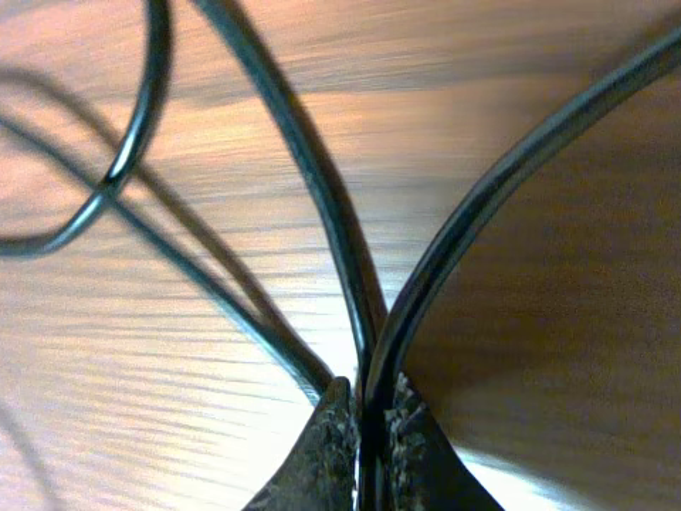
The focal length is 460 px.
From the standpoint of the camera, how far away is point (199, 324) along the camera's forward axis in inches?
4.59

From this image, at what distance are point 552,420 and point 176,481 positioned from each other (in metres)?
0.102

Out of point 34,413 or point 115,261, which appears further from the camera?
point 34,413

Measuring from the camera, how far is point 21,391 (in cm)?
15.4

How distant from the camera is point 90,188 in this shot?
12.5 cm

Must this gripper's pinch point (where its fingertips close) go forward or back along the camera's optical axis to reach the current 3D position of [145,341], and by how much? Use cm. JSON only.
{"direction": "forward", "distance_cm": 3.1}

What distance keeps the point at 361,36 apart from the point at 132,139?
6.3 cm

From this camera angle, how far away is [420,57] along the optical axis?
84 mm

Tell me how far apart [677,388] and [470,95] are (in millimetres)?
61

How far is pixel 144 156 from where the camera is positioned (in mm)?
116

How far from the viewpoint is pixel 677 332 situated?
0.239 ft

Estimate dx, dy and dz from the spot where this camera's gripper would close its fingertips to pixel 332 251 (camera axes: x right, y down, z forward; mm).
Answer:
(-5, -35, 1)

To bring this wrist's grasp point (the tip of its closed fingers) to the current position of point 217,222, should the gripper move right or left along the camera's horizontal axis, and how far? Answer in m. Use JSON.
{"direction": "left", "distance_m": 0.032}

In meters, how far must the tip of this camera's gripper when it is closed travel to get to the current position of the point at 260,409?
0.029

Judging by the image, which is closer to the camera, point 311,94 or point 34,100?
point 311,94

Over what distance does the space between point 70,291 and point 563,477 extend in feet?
0.441

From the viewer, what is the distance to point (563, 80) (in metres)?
0.074

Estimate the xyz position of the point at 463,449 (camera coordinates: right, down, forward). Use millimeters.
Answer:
(25, 39, 92)

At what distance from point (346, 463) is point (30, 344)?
123mm

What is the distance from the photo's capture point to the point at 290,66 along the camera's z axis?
95 millimetres

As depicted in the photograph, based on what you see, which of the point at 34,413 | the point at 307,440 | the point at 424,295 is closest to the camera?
the point at 307,440

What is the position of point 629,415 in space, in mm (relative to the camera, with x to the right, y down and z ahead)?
(50, 28, 78)

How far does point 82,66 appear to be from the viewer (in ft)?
0.393

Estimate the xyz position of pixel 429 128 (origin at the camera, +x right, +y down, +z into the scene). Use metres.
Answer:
(0.017, -0.024, 0.085)

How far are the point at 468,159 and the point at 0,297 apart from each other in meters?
0.152

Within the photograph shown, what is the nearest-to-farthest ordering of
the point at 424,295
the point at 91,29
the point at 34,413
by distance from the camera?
the point at 424,295 → the point at 91,29 → the point at 34,413

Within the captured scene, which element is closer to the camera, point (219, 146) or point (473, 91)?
point (473, 91)
